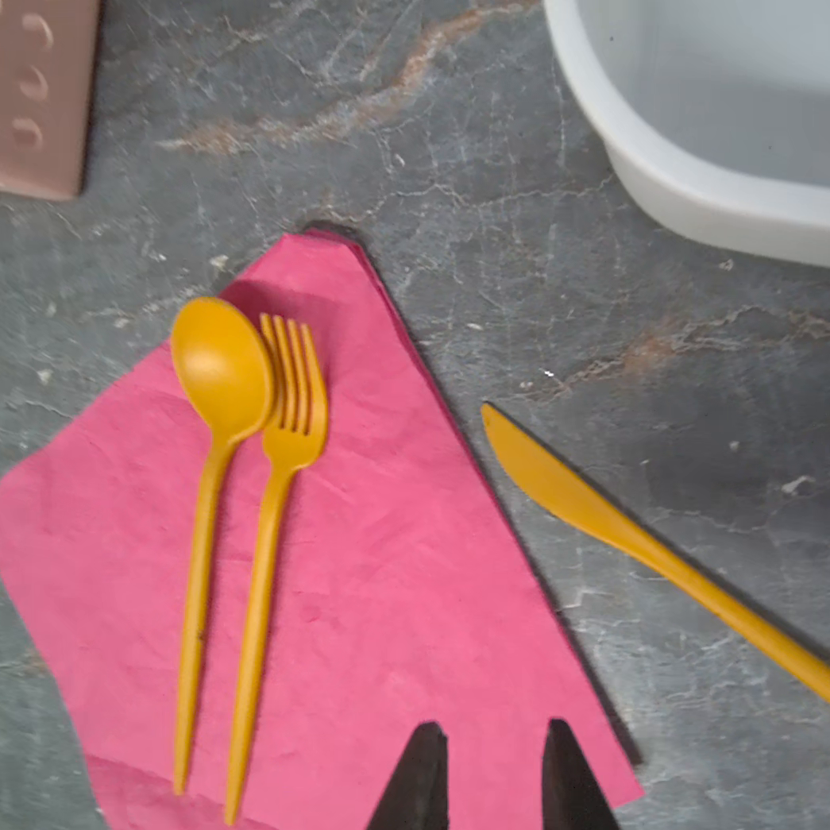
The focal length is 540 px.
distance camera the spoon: About 0.175 metres.
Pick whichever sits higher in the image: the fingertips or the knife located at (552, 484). The knife located at (552, 484).
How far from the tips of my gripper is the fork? About 0.127 metres.
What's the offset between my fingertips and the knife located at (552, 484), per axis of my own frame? Right by 0.021 metres; up by 0.004 metres; forward by 0.086 metres.
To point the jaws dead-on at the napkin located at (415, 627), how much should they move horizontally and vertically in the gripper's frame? Left by 0.025 metres; down by 0.043 metres.
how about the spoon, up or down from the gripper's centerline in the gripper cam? Up.
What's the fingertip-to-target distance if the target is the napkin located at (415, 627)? About 0.091 metres.
